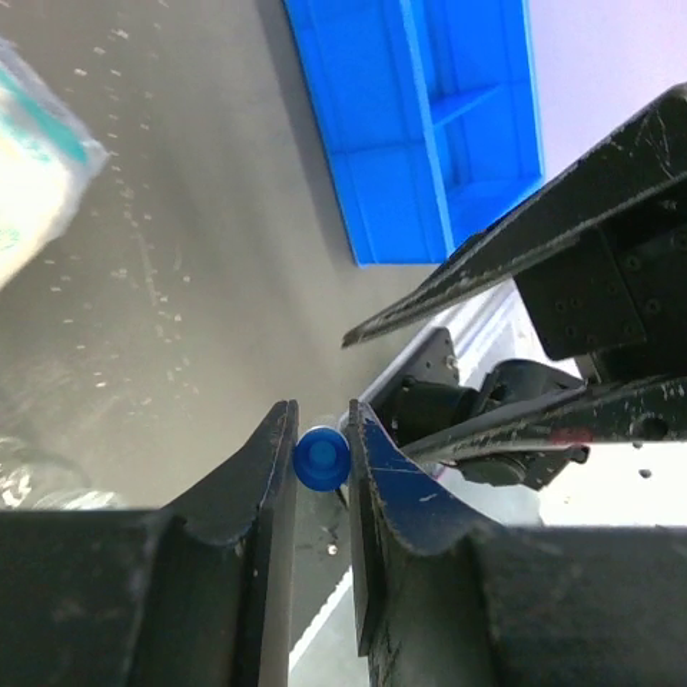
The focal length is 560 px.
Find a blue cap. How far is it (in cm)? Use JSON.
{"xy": [322, 451], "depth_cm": 12.6}
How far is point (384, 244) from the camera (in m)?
0.407
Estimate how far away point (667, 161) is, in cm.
14.3
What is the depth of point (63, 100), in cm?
25.6
